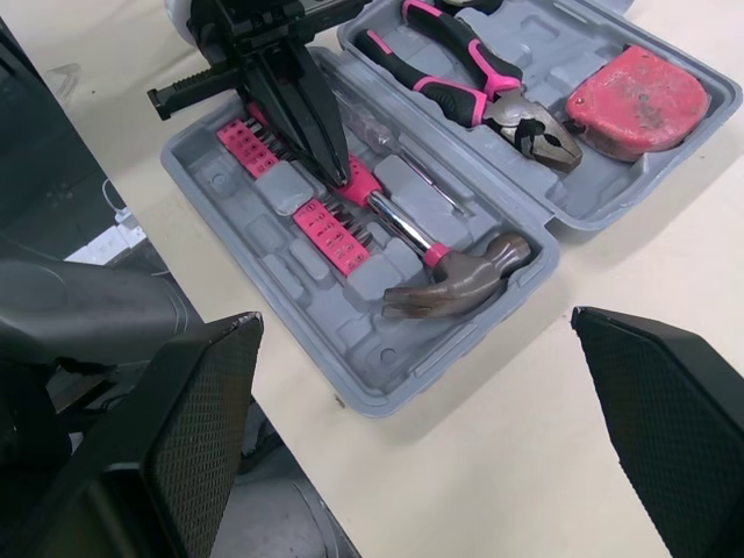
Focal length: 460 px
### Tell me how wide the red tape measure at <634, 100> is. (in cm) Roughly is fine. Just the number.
6

